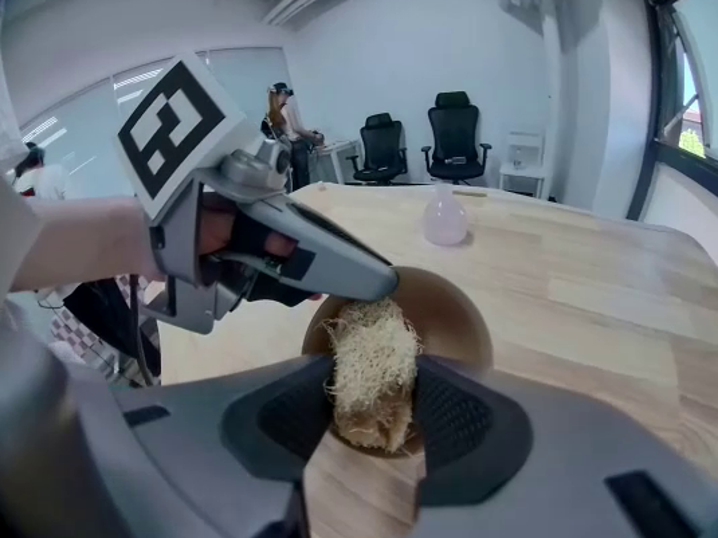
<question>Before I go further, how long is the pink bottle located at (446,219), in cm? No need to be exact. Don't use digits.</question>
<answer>Ten centimetres.</answer>
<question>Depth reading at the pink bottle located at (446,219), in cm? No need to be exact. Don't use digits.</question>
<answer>Thirty-one centimetres.</answer>
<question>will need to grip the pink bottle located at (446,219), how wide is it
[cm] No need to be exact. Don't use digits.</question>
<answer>Seven centimetres.</answer>
